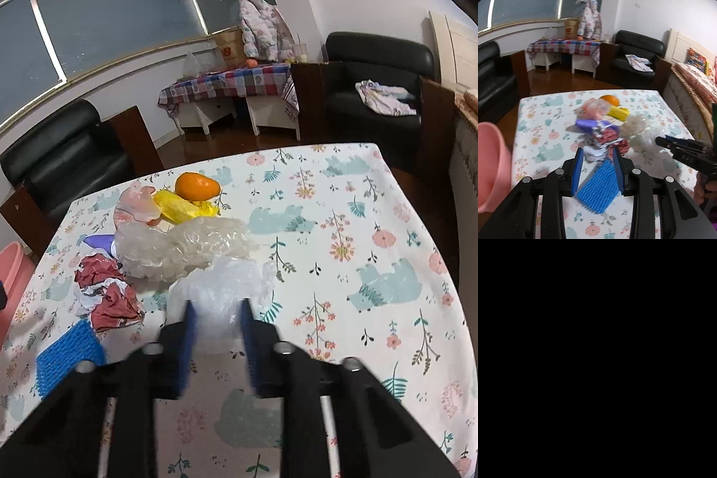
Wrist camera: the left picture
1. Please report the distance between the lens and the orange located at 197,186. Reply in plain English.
In this image, the depth of the orange located at 197,186 is roughly 246 mm.
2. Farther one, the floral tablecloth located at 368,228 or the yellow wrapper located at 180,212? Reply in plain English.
Between the yellow wrapper located at 180,212 and the floral tablecloth located at 368,228, the one that lies farther from the camera is the yellow wrapper.
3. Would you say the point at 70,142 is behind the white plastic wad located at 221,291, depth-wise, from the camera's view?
yes
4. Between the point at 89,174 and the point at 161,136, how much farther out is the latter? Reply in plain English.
Subtracting the depth of the point at 89,174 from that of the point at 161,136 gives 936 mm.
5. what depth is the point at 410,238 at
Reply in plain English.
Relative to the camera, the point at 410,238 sits at a depth of 157 mm.
